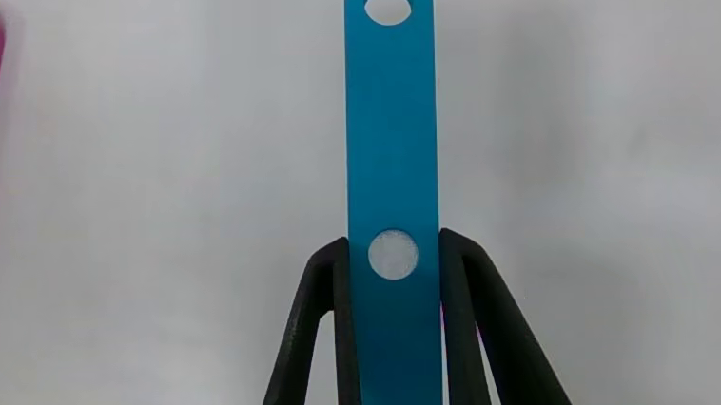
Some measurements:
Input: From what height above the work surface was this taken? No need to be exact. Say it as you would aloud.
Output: Seven inches.
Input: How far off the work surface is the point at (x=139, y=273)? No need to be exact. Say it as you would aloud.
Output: Zero inches.
